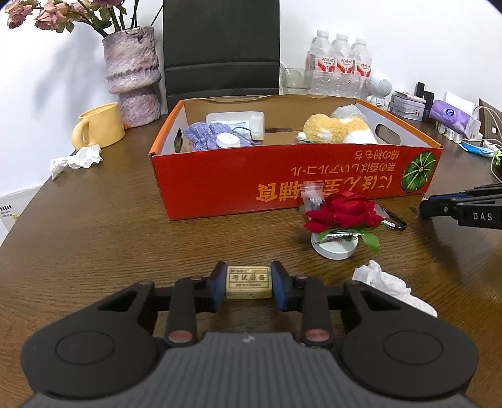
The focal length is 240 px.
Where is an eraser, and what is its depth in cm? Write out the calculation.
Position in the image: (248, 284)
Edges: (248, 266), (248, 299)
Size in the image = 299 - 266 = 33 px
Real size ≈ 2.0 cm
Depth = focal length × real size / size in the image = 240 × 2.0 / 33 = 14.5 cm
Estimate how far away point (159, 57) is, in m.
0.463
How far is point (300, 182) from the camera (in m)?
0.213
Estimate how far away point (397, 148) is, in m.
0.201
